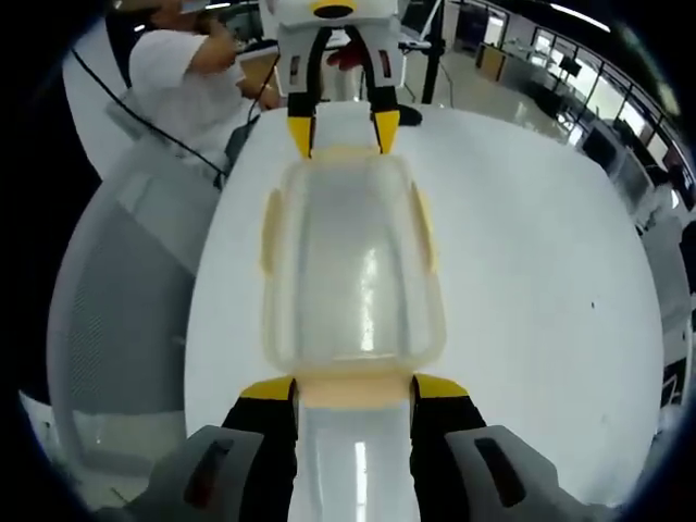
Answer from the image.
[request] Quick check: how far is the point at (281, 128) from the point at (505, 237)? Give it in centimeters. Answer in a sentence.
[reply] They're about 43.5cm apart.
[request] Quick check: how far is the point at (352, 188) from the point at (363, 446)? Give it in centimeters. Answer in a sentence.
[reply] They're about 24.6cm apart.
[request] Quick check: how far is the point at (390, 380) from the point at (256, 213)? Give it in centimeters. Answer in a sentence.
[reply] They're about 26.5cm apart.
[request] How far from the camera would you say the point at (363, 446) is? Give it in centimeters. Tell me briefly.
[reply] About 17.2cm from the camera.
[request] Say the depth of the point at (246, 164). Give it in centimeters. Tell me briefly.
[reply] Close to 33.4cm.
[request] Out of the point at (390, 380) and the point at (256, 213), which one is the farther away? Answer in a sentence.
[reply] That's the point at (256, 213).
[request] Range to the point at (505, 237)? Give it in centimeters. Tell me briefly.
[reply] Estimated at 26.4cm.
[request] How far is the point at (352, 188) from me, looking through this camera? Give it in centimeters. Tell me briefly.
[reply] Roughly 20.3cm from the viewpoint.
